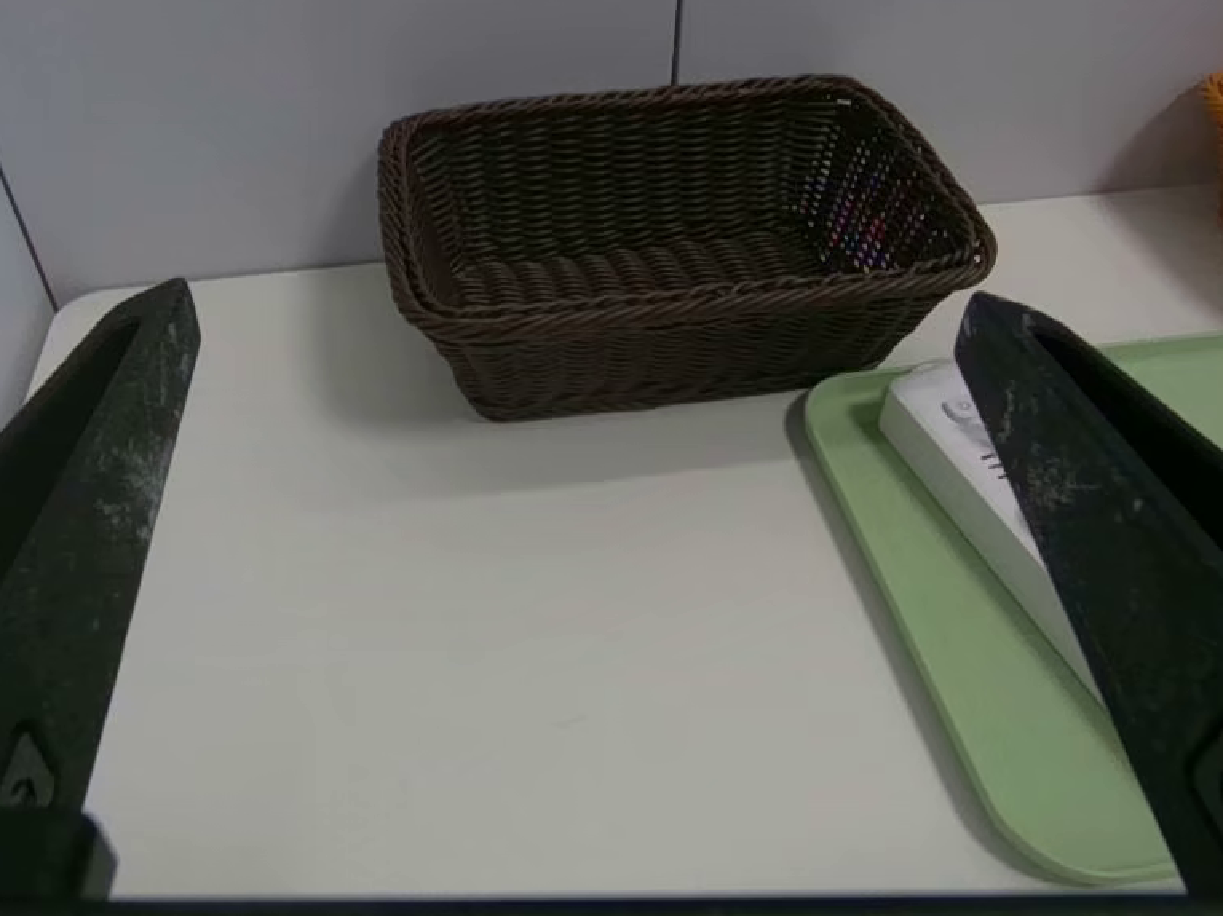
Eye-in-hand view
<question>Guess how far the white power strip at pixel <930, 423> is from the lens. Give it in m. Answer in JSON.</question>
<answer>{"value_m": 0.499}</answer>
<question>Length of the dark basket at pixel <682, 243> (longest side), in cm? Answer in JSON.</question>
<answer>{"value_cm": 29.6}</answer>
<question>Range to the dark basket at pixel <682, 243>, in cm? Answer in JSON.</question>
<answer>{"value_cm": 66.0}</answer>
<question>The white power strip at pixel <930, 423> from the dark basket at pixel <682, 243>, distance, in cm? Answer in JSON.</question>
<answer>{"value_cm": 21.2}</answer>
